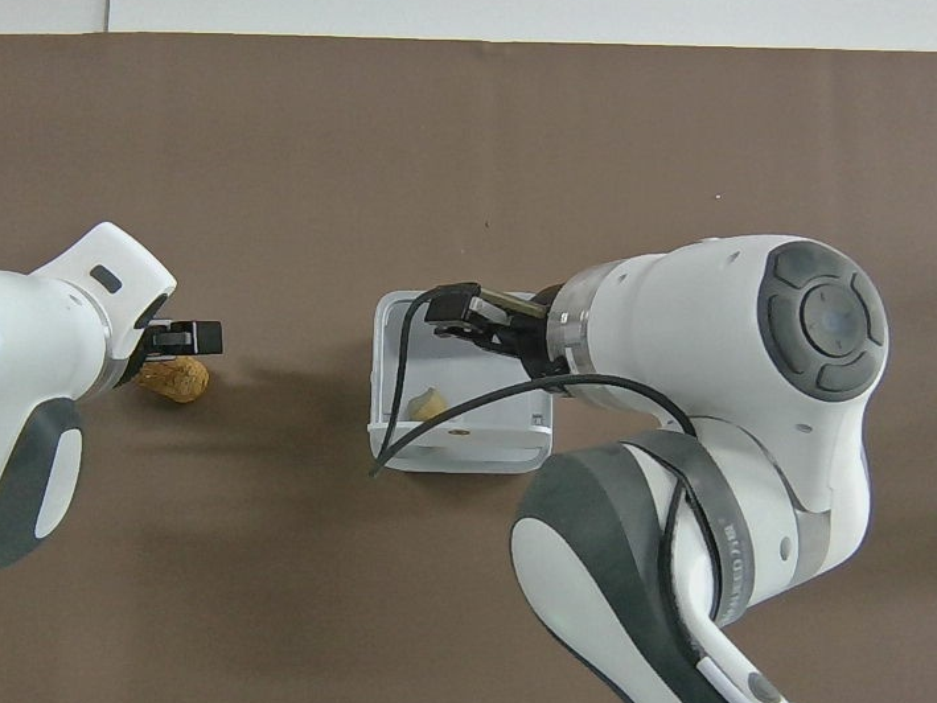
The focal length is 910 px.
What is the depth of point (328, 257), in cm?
89.6
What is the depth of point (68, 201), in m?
0.898
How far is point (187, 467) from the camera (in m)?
0.863
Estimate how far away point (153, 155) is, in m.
0.905
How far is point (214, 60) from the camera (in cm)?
92.6
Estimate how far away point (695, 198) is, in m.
0.912
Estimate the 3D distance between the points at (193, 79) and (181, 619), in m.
0.537
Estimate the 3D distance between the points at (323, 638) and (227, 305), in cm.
33.4
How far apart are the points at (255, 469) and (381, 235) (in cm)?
25.9
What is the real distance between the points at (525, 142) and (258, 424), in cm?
38.9
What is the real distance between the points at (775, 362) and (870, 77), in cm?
68.9
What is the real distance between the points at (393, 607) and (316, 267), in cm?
33.7
